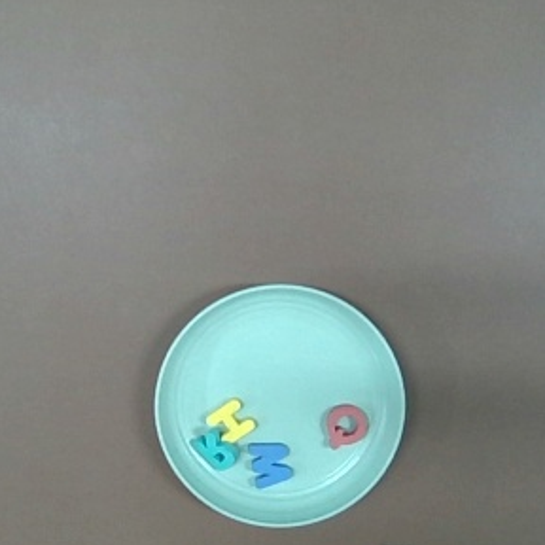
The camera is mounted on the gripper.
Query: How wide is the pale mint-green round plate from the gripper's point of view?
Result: approx. 7.9 in
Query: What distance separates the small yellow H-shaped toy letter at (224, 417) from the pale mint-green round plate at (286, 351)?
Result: approx. 2.9 in
